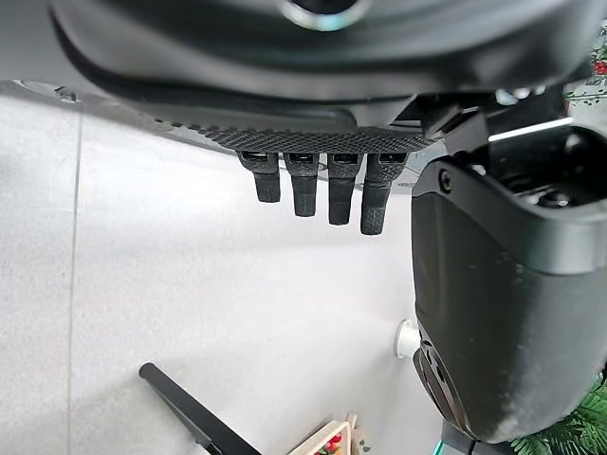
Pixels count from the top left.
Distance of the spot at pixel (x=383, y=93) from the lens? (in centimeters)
roughly 5.1 cm

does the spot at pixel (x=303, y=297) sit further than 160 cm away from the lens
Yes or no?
no

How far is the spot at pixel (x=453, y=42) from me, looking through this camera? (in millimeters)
roughly 43 mm

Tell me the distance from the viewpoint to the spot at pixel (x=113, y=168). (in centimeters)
roughly 50.9 cm

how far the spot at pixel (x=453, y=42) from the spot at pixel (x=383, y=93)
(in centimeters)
roughly 1.2 cm

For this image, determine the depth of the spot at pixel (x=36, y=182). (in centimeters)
roughly 42.9 cm

